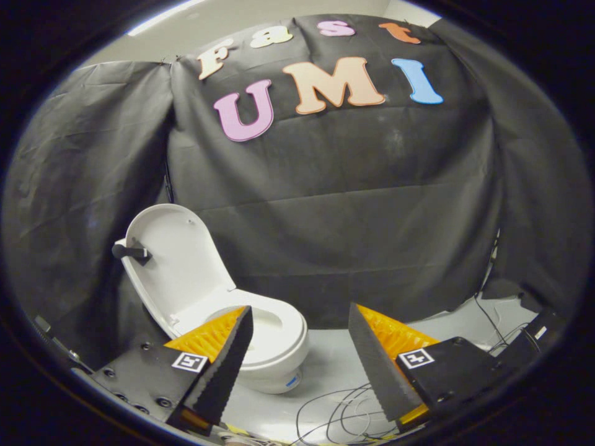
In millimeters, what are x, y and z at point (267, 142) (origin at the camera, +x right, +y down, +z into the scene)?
(-124, -378, 762)

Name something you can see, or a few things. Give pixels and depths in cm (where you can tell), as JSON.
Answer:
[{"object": "dark handle", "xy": [130, 251], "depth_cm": 46.2}, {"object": "dark box", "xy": [534, 337]}, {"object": "small white toilet", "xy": [274, 347]}]

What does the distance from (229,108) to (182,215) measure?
0.588 meters

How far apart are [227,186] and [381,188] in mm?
645

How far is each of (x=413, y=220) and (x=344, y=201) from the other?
0.281 metres

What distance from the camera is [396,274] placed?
2.453ft

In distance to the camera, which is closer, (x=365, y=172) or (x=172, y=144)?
(x=365, y=172)

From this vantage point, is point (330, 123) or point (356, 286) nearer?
point (330, 123)

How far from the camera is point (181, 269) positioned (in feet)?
2.107

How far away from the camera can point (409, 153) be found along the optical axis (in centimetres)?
62.5

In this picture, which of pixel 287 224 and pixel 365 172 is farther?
pixel 287 224

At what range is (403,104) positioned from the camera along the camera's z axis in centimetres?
55.9

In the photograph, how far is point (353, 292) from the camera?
81.8cm

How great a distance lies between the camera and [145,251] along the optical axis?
0.508 metres

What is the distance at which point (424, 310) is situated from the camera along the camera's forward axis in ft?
2.316

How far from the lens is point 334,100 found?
0.620m

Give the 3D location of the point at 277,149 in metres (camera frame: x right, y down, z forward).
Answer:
(-0.079, -0.336, 0.760)

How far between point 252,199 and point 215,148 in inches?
13.53
